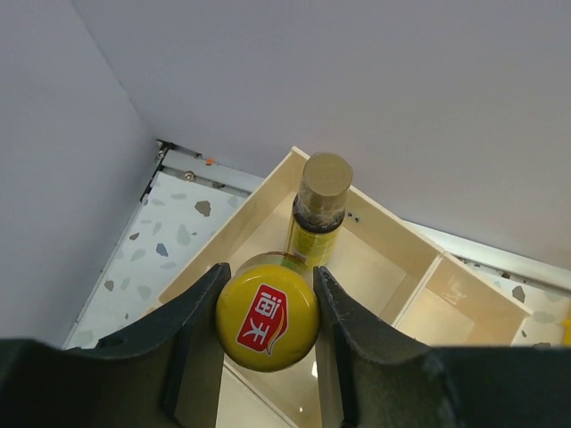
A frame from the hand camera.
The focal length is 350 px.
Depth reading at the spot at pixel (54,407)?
4.0 centimeters.
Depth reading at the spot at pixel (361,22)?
19.0 centimeters.
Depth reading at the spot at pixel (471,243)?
36.5 centimeters.
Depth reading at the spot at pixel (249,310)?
10.6 centimeters.
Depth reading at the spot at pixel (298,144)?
31.8 centimeters.
